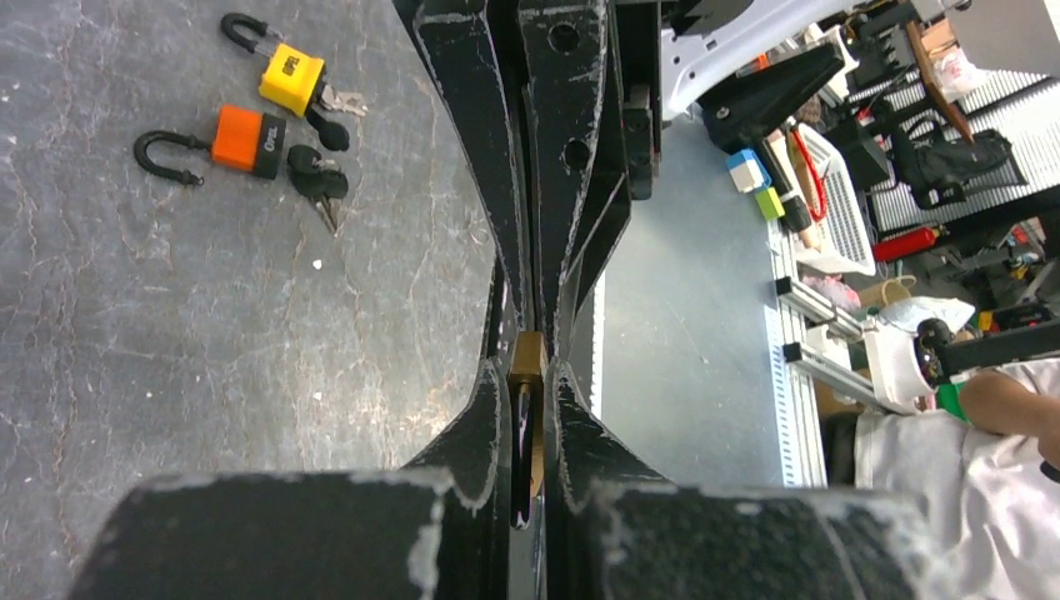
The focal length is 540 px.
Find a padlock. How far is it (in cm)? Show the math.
Pixel: (293, 78)
Edge pixels: (271, 100), (307, 55)
Span in the image = sqrt((307 - 271)^2 + (100 - 55)^2) = 58 px
Real span: about 4.5 cm
Depth = focal length * real span / span in the image = 540 * 4.5 / 58 = 41.9 cm
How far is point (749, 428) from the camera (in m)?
0.697
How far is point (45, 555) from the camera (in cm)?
26.9
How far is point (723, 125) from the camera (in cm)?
86.5
